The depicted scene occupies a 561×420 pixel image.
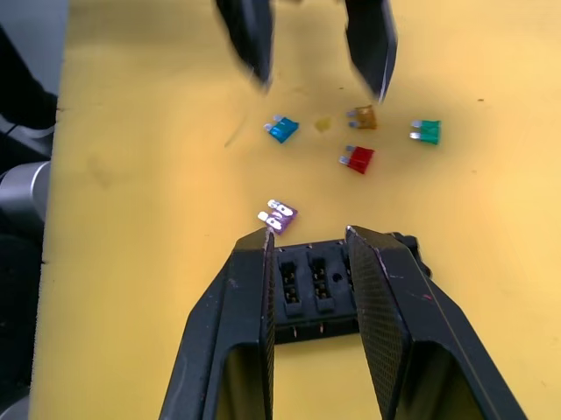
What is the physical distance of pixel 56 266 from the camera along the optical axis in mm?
192

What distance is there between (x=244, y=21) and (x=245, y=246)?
0.108 meters

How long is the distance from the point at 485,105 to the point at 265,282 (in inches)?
10.02

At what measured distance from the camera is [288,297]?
0.164 m

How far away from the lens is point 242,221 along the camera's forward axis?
0.206 metres

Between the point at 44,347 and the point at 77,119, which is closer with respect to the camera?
the point at 44,347

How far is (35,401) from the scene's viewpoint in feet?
0.542

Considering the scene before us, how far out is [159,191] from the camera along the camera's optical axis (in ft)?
0.695

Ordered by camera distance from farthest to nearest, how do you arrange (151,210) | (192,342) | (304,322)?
1. (151,210)
2. (304,322)
3. (192,342)

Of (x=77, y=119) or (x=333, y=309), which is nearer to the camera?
(x=333, y=309)

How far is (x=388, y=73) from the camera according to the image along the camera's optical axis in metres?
0.185

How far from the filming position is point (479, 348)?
61 millimetres

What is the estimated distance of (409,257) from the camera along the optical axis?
75 millimetres

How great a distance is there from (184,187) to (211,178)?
0.018m

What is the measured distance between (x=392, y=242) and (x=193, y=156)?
171mm

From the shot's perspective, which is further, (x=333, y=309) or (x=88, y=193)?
(x=88, y=193)

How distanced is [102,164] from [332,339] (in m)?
0.176

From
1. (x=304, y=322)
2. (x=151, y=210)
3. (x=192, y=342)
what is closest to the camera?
(x=192, y=342)

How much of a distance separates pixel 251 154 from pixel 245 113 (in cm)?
3.5

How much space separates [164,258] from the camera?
0.637ft

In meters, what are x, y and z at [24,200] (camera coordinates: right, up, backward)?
(-0.249, 0.013, -0.328)

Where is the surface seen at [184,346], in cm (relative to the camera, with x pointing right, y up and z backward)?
(-1.7, -2.4, -6.2)

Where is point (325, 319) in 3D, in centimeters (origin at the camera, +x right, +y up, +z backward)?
(2.0, -5.0, -16.2)
